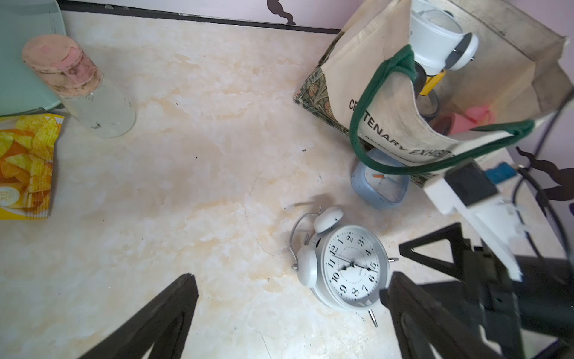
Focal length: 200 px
the canvas bag at (x=369, y=68)–the counter at (x=186, y=148) distance:
28 cm.
the spot at pixel (x=426, y=333) camera distance:
6 cm.
greater camera distance (the canvas bag at (x=369, y=68), the counter at (x=186, y=148)):
The counter.
the spot at pixel (x=253, y=194) camera range:
32 cm.
depth reading for the spot at pixel (x=181, y=246):
27 cm.
nearest pick (the spot at pixel (x=385, y=195), the spot at pixel (x=206, y=298)):
The spot at pixel (x=206, y=298).
camera-to-spot at pixel (x=63, y=11) distance:
34 cm.
